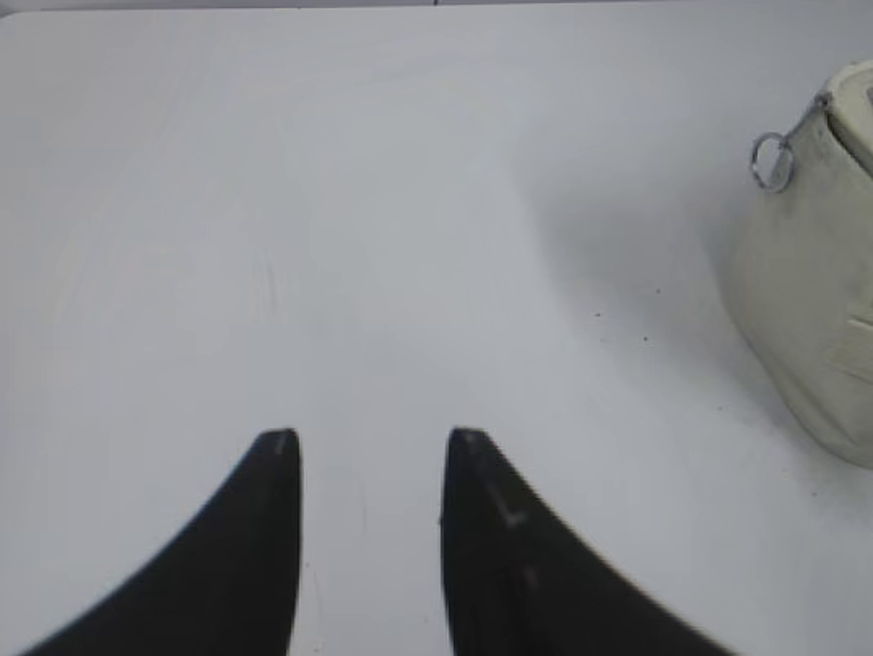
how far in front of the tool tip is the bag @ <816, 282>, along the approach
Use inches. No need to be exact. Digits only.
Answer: 10
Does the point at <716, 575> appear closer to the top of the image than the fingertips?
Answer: no
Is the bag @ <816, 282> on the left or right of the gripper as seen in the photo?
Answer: right
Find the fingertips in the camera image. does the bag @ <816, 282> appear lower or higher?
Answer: higher
